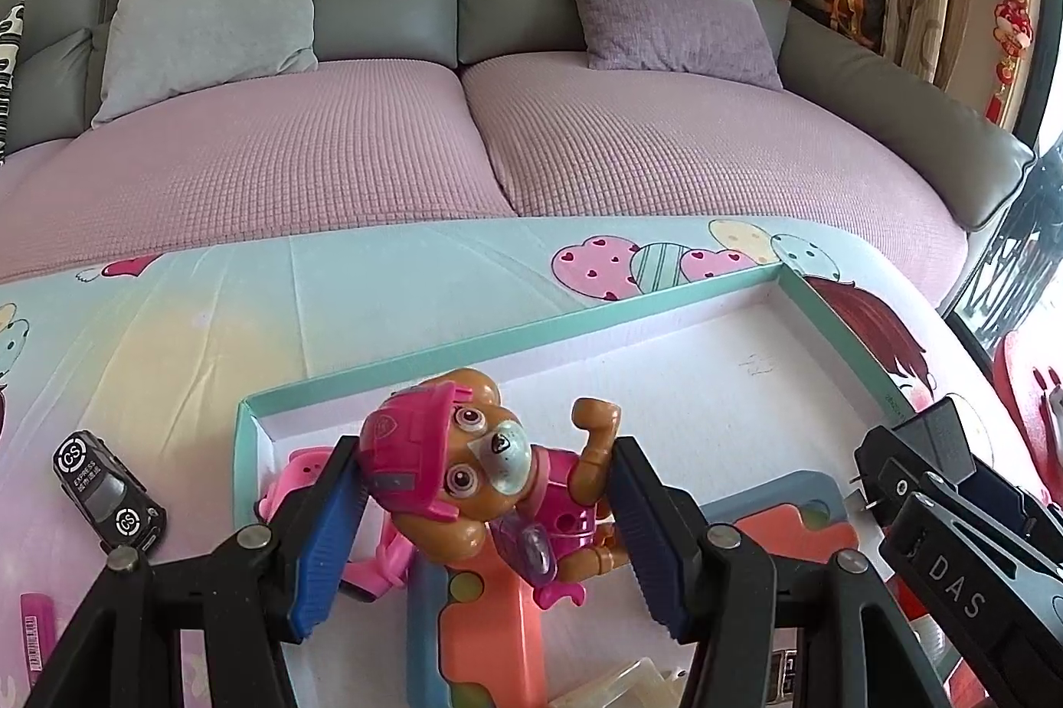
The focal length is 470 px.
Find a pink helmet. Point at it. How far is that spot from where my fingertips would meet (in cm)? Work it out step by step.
Where the fingertips would meet: pixel (482, 448), depth ~ 13.1 cm
Pink helmet: pixel (402, 446), depth ~ 9.7 cm
Ahead = object depth - fingertip depth = 9.7 - 13.1 = -3.4 cm
Right of the fingertips ~ -1.7 cm
Down from the fingertips ~ -0.9 cm
Total distance = sqrt(ahead**2 + right**2 + down**2) = sqrt((-3.4)**2 + (-1.7)**2 + (-0.9)**2) = 3.9 cm
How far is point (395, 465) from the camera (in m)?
0.096
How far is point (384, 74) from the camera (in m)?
0.609
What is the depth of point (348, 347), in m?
0.223
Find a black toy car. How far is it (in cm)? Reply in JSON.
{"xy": [96, 481], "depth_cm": 13.8}
